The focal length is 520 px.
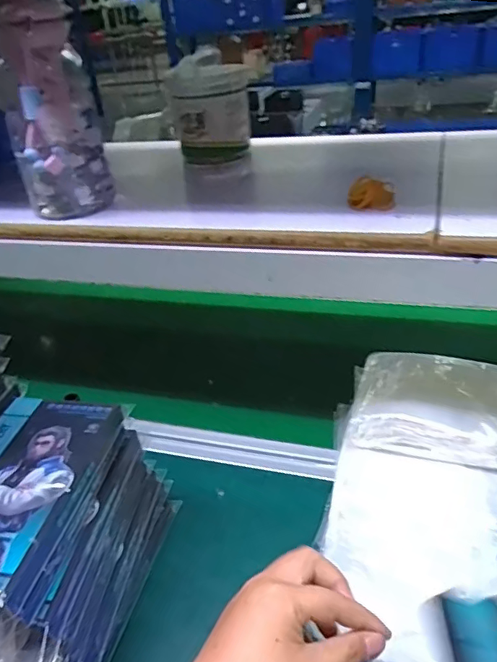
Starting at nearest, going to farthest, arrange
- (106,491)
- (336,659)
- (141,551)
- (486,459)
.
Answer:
(336,659) → (106,491) → (141,551) → (486,459)

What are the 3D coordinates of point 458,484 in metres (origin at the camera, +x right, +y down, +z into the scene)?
(0.192, 0.141, 0.470)

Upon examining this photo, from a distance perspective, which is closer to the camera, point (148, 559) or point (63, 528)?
point (63, 528)

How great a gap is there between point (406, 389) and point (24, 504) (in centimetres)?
36.6

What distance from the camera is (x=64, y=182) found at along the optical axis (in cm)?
46.4

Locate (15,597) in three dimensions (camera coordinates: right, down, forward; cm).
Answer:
(-13.0, 14.8, 28.3)

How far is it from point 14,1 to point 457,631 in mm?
503

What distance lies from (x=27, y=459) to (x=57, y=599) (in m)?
0.098

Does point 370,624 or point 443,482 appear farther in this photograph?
point 443,482

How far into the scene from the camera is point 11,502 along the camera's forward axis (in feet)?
1.099

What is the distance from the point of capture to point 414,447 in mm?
488

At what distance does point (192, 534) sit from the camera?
1.499ft

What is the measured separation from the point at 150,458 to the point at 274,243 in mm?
213

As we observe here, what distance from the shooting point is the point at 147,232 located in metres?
0.441

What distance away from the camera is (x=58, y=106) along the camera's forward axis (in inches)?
17.19

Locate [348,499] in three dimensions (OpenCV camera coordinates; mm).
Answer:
(88, 148, 449)

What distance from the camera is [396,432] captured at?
1.602 feet

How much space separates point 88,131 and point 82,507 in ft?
1.065

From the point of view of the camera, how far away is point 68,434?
1.261ft

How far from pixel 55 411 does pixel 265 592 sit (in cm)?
22.1

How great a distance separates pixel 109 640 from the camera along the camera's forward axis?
1.173 feet

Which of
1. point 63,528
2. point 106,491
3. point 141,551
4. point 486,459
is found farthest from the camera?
point 486,459

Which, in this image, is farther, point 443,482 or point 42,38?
point 443,482
